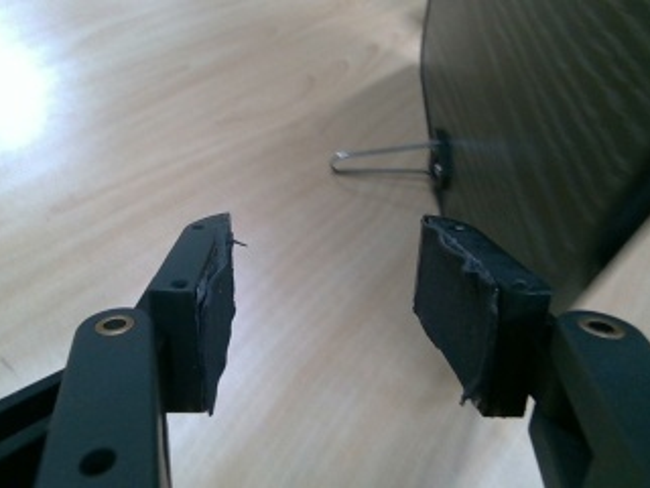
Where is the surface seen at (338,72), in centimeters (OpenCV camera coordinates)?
(1.0, -13.8, 35.7)

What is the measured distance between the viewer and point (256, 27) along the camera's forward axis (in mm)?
363

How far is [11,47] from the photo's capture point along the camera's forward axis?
271 mm

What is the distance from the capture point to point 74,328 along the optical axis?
0.185 metres

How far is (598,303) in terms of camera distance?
290 mm

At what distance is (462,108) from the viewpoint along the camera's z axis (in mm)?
258

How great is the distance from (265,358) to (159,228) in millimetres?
89

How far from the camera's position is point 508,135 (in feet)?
0.629

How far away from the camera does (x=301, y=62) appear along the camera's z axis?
0.351 metres

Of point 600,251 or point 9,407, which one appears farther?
point 600,251

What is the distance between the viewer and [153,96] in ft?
0.923

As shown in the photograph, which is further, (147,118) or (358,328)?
(147,118)

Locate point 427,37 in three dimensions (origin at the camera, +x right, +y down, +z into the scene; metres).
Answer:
(0.081, -0.164, 0.359)

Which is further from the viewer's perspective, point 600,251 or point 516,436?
point 516,436

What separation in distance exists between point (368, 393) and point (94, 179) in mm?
182

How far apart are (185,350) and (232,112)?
0.247 meters

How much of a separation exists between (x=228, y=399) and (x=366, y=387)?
65 millimetres

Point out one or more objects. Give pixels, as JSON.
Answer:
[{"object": "wire stand", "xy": [384, 161]}]
